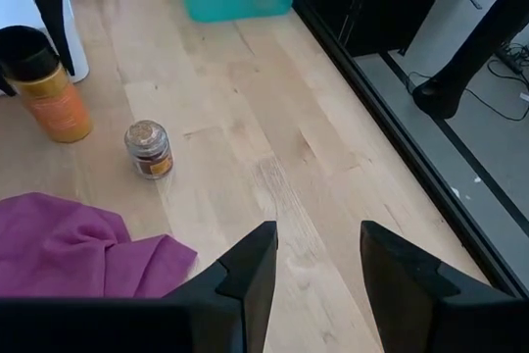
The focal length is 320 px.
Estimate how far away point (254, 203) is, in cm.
35.3
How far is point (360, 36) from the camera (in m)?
1.709
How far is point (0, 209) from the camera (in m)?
0.275
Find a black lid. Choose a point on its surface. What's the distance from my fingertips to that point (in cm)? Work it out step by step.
Where the fingertips would meet: at (319, 232), depth ≈ 10.9 cm
Black lid: at (22, 54), depth ≈ 26.6 cm
Ahead = object depth − fingertip depth = 26.6 − 10.9 = 15.7 cm
Right of the fingertips ≈ -23.7 cm
Down from the fingertips ≈ -12.4 cm
Total distance = √(ahead² + right² + down²) = √(15.7² + (-23.7)² + (-12.4)²) = 31.0 cm
